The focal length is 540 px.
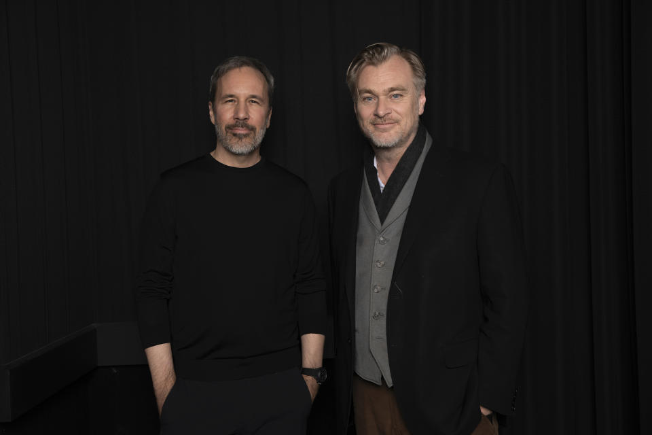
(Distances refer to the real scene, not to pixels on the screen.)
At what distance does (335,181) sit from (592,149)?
3.59ft

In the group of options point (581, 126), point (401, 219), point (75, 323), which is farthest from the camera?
point (75, 323)

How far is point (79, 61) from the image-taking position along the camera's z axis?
9.84 ft

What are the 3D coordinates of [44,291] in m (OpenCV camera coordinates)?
(-1.40, 0.37, 2.66)

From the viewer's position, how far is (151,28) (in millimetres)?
2990

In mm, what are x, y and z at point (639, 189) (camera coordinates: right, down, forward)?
(1110, -97, 1899)

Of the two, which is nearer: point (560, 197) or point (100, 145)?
point (560, 197)

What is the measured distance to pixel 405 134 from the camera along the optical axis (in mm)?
1751

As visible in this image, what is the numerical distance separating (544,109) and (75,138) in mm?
2448

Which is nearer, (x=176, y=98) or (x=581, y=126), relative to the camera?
(x=581, y=126)

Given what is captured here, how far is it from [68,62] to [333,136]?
1.50m

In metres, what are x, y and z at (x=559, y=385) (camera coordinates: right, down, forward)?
(1.03, 0.74, 2.36)

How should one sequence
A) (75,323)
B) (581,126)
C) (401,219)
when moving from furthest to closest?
1. (75,323)
2. (581,126)
3. (401,219)

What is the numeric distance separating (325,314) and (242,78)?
3.01 ft

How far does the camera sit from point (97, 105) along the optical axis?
302 cm

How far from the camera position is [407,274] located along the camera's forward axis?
5.29 feet

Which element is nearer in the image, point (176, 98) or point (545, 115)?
point (545, 115)

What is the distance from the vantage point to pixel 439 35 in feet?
8.62

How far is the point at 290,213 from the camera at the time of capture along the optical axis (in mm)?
1937

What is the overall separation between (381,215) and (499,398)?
65 centimetres

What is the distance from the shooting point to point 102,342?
3.03 m

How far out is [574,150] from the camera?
2.37 meters

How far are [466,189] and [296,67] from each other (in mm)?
1597
